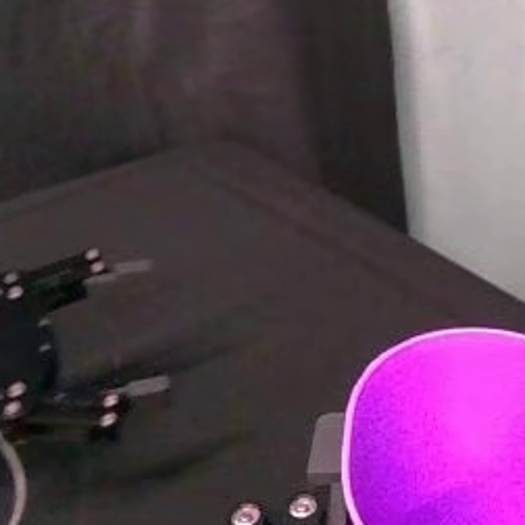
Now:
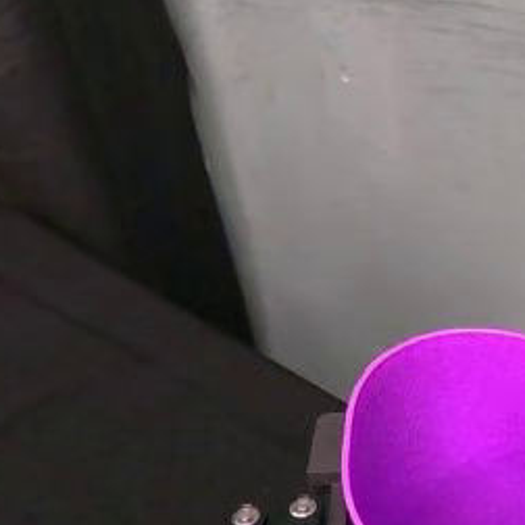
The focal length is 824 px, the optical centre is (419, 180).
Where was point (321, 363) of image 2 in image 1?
hidden
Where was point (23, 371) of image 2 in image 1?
[271, 263]
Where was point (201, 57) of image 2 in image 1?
[405, 28]
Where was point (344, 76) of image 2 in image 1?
out of view
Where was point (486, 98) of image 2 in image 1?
out of view
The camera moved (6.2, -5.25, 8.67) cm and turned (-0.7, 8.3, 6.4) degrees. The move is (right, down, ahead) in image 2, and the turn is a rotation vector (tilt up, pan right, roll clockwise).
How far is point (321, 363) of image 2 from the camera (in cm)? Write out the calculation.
In image 1: hidden, so can't triangulate
Depth by eye ≈ 108.8 cm
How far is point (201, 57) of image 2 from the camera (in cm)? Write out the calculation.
In image 1: (405, 28)
Lens distortion: small
Corrected for the turn = (405, 28) rotated by (0.7, -8.3, -6.4) degrees = (267, 25)
Shift in x = 267 − 201 = 66 px
Pixels from centre = 267 − 419 = -152 px
Depth = (focal length × move right − pixels from centre × move ahead) / shift = (824 × 6.2 − (-152) × 8.67) / 66 = (5108.8 − (-1317.84)) / 66 = 6426.64 / 66 = 97.4 cm
